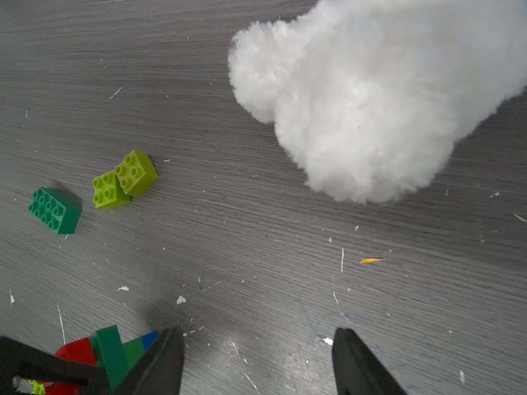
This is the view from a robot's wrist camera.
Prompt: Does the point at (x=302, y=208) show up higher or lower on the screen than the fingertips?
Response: higher

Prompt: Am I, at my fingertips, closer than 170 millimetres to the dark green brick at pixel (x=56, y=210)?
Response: no

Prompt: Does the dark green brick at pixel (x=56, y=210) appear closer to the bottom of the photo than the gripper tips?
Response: no

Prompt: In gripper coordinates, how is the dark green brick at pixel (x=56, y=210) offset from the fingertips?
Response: left: 244 millimetres / down: 78 millimetres / forward: 210 millimetres

